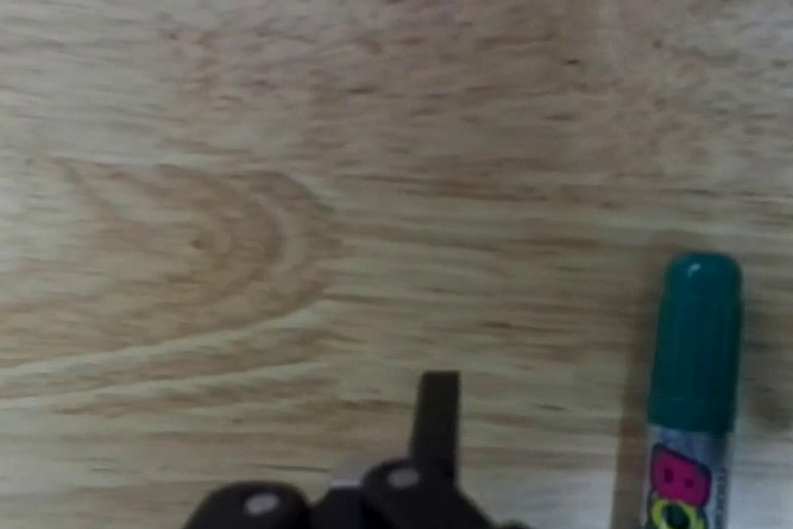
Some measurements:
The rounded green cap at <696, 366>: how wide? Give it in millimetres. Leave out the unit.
15
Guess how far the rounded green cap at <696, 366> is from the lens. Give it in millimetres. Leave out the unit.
161
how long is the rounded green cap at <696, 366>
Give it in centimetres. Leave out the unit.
3.4
